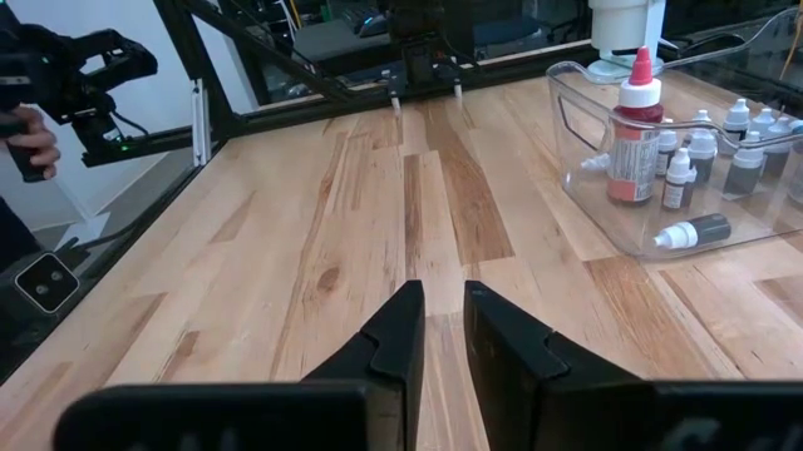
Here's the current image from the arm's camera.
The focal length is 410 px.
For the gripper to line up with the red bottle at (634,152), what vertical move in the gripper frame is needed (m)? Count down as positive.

-0.005

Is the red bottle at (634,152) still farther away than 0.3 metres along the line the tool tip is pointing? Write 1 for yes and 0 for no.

0

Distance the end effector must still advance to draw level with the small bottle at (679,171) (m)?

0.206

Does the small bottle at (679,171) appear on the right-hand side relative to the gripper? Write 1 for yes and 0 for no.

1

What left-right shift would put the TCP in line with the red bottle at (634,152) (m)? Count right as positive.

0.151

